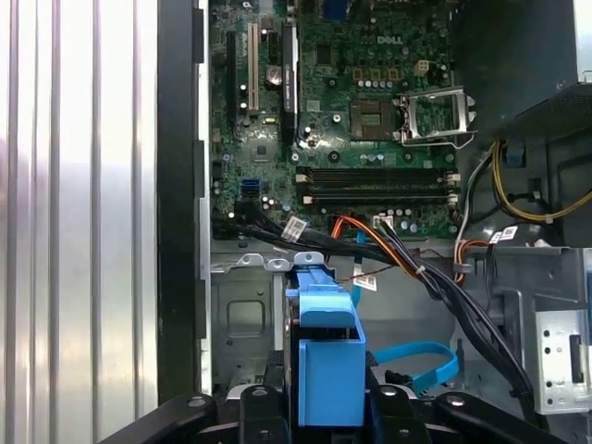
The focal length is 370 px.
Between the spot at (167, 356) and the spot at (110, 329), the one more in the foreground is the spot at (167, 356).
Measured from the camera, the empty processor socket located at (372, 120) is 367 mm away.
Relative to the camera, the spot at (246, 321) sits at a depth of 361 mm.
